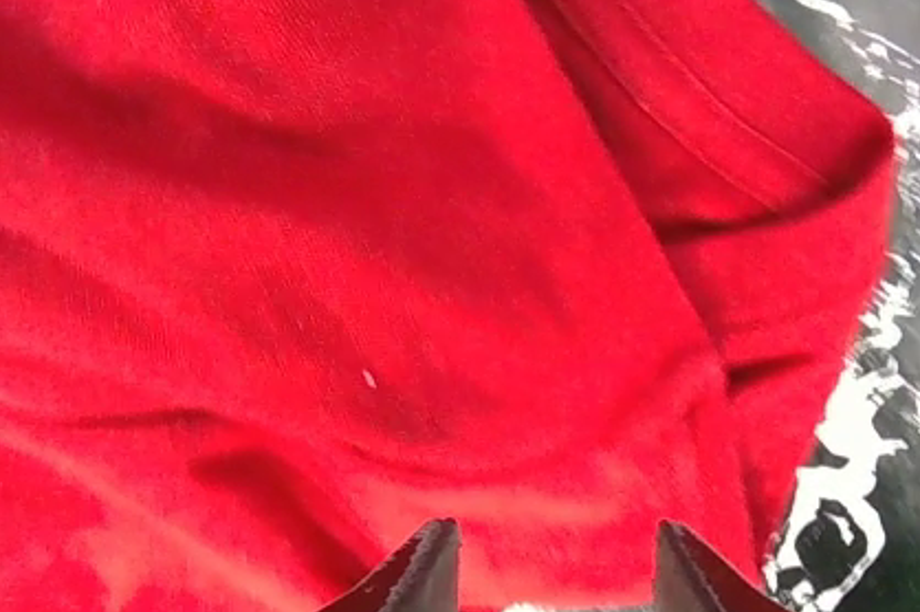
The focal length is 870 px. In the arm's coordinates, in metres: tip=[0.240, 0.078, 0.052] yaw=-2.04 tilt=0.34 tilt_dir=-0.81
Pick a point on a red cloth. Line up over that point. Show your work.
Red cloth: at (293, 227)
Going straight down, the gripper lands at: (538, 457)
Error right in the picture ≈ -0.040 m
Error up in the picture ≈ 0.048 m
Picture right, in the arm's axes = (cos(yaw), sin(yaw)) = (cos(-2.04), sin(-2.04)) = (-0.452, -0.892)
Picture up, in the arm's axes = (-sin(yaw), cos(yaw)) = (0.892, -0.452)
Move = error right × picture right + error up × picture up = -0.040 × (-0.452, -0.892) + 0.048 × (0.892, -0.452) = (0.061, 0.014) m
Goal = tip + move = (0.240, 0.078) + (0.061, 0.014) = (0.301, 0.092) m
Length of the move = √(0.061² + 0.014²) = 0.063 m
Already lined up (within 0.02 m)? 0.063 ≥ 0.02, so no
